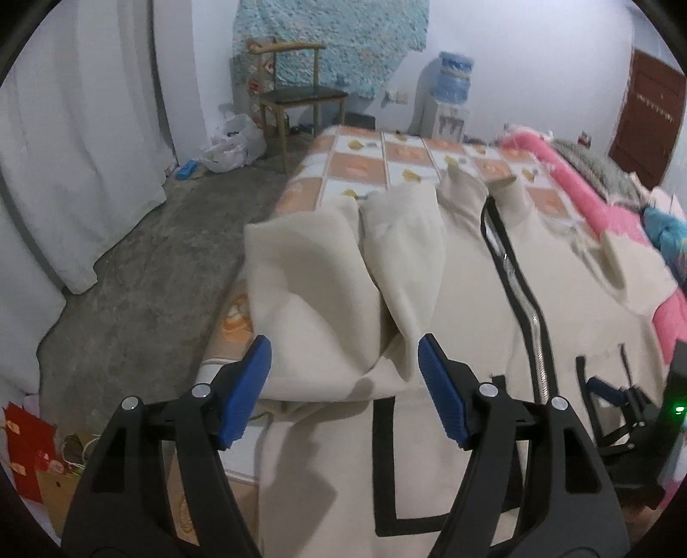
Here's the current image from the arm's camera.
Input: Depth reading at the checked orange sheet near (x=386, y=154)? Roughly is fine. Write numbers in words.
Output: Forty-six centimetres.
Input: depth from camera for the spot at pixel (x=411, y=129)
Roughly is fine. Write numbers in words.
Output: One hundred eighty centimetres.
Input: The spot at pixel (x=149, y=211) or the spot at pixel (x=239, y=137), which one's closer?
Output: The spot at pixel (x=149, y=211).
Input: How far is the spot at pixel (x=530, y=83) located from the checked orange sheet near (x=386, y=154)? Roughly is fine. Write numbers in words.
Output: Two hundred one centimetres.
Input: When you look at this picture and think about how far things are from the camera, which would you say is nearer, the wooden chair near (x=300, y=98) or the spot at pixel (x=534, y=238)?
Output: The spot at pixel (x=534, y=238).
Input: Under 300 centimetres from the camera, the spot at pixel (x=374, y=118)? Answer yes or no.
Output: Yes.
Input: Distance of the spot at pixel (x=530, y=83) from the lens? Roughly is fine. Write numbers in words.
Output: One hundred twenty-four centimetres.
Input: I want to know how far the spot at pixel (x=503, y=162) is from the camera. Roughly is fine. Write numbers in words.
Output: Forty-nine centimetres.
